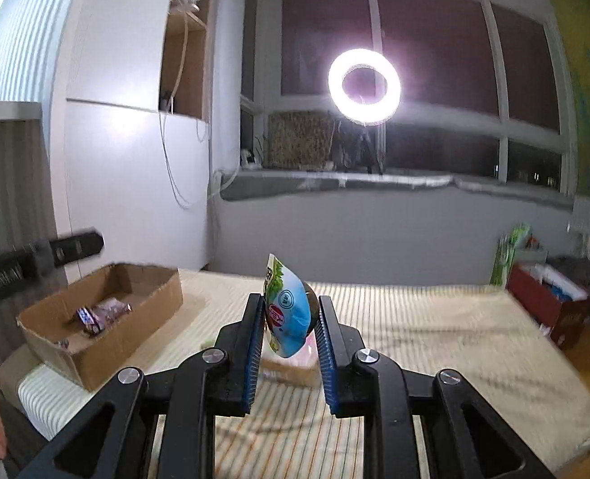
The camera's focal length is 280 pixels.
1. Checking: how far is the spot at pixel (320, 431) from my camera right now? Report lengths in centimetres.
21.5 cm.
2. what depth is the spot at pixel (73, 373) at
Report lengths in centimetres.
20.2 cm.
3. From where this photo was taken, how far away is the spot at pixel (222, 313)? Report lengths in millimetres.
423 mm.
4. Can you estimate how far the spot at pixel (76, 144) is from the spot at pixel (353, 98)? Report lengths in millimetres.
845 mm.
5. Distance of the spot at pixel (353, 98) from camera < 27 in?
No.
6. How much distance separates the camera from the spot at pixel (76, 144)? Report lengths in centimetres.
36.6 cm.
